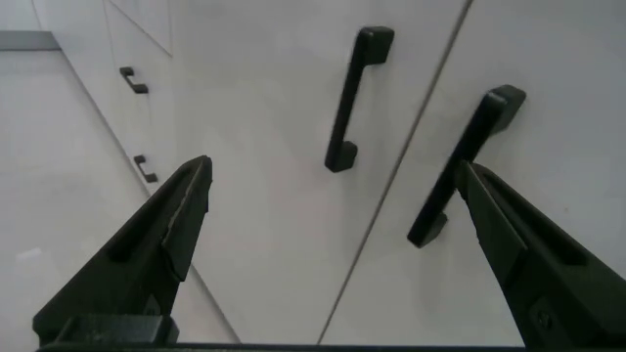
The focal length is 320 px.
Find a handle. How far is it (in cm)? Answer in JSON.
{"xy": [503, 99], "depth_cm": 14.6}
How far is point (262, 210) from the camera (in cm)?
38.3
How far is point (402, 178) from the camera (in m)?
0.222
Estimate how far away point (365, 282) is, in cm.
27.9
